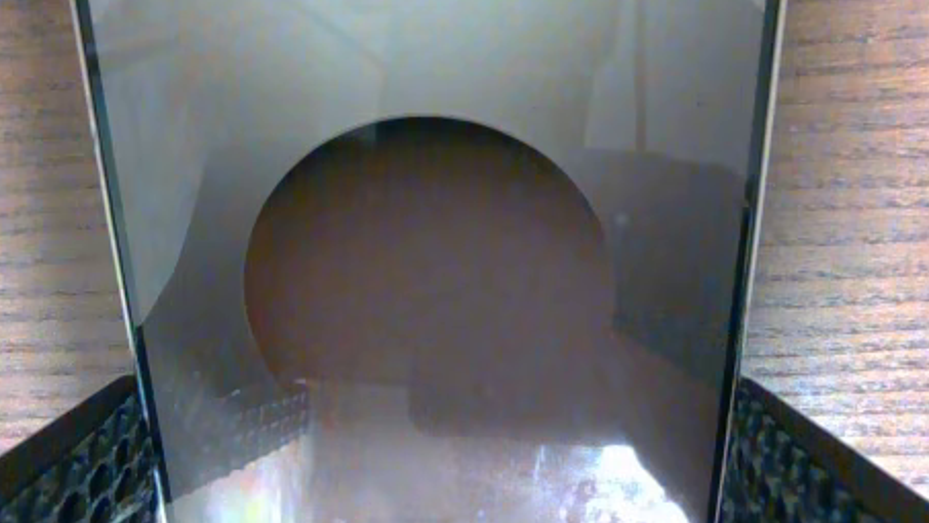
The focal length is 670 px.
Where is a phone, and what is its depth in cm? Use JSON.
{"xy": [429, 35], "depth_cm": 7.2}
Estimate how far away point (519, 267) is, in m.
0.083
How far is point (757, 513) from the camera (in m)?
0.086
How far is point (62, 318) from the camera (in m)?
0.095
